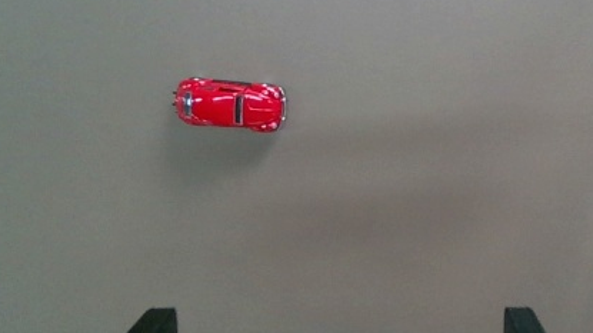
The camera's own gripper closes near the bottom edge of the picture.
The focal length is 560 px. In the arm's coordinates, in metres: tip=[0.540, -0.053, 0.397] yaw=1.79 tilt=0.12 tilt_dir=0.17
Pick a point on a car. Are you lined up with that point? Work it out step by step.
Car: at (203, 100)
Going straight down, the gripper lands at: (369, 90)
Error right in the picture ≈ -0.156 m
Error up in the picture ≈ 0.000 m
Picture right, in the arm's axes = (cos(yaw), sin(yaw)) = (cos(1.79), sin(1.79)) = (-0.217, 0.976)
Picture up, in the arm's axes = (-sin(yaw), cos(yaw)) = (-0.976, -0.217)
Move = error right × picture right + error up × picture up = -0.156 × (-0.217, 0.976) + 0.000 × (-0.976, -0.217) = (0.034, -0.152) m
Goal = tip + move = (0.540, -0.053) + (0.034, -0.152) = (0.574, -0.205) m
Distance to move = √(0.034² + (-0.152)²) = 0.156 m
Lined up (within 0.02 m)? 0.156 ≥ 0.02, so no
